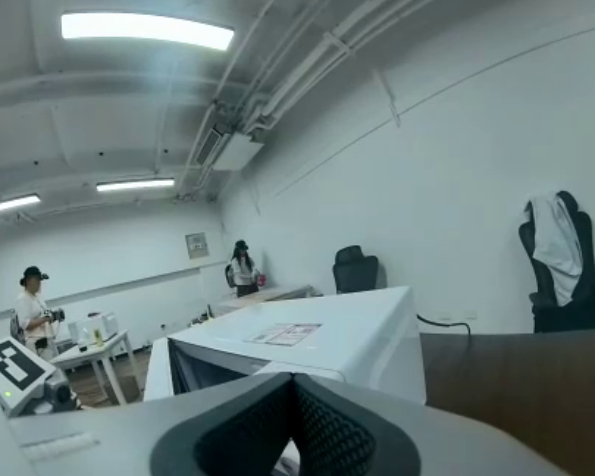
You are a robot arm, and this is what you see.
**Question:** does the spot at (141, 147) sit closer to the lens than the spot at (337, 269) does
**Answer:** no

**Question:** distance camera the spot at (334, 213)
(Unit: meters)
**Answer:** 2.54

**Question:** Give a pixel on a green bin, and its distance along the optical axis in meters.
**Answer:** green bin not found

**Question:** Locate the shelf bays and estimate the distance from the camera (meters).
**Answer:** shelf bays not visible

